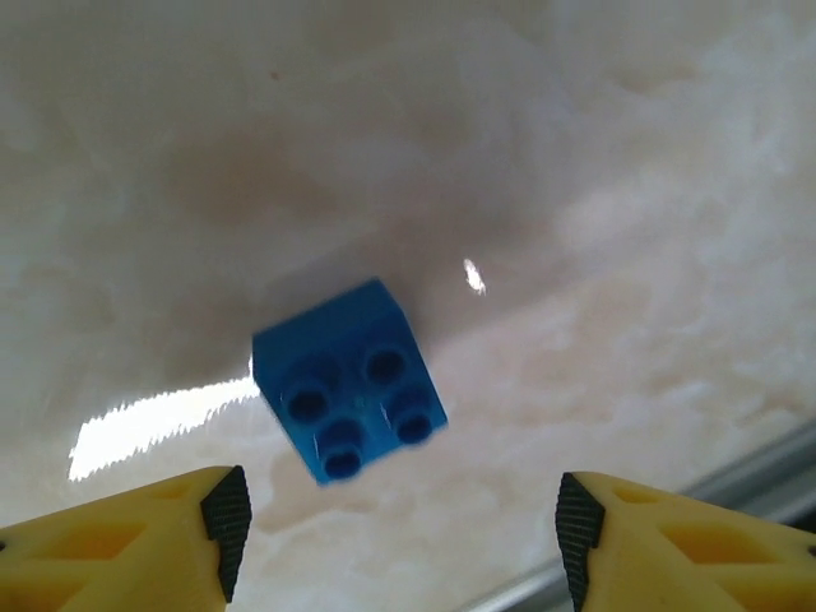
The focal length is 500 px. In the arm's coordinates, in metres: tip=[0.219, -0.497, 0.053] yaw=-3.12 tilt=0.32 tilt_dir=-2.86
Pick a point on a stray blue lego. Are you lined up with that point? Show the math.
Stray blue lego: pixel (347, 383)
Going straight down, the gripper lands at: (383, 448)
Offset right in the image ≈ -0.008 m
Offset up in the image ≈ 0.017 m
Image right, in the arm's axes = (cos(yaw), sin(yaw)) = (cos(-3.12), sin(-3.12)) = (-1.000, -0.022)
Image up, in the arm's axes = (-sin(yaw), cos(yaw)) = (0.022, -1.000)
Move = offset right · image right + offset up · image up = -0.008 · (-1.000, -0.022) + 0.017 · (0.022, -1.000) = (0.008, -0.017) m
Target = tip + move = (0.219, -0.497) + (0.008, -0.017) = (0.227, -0.514) m
Distance to move = √(0.008² + (-0.017)²) = 0.019 m
Lined up (within 0.02 m)? 0.019 < 0.02, so yes
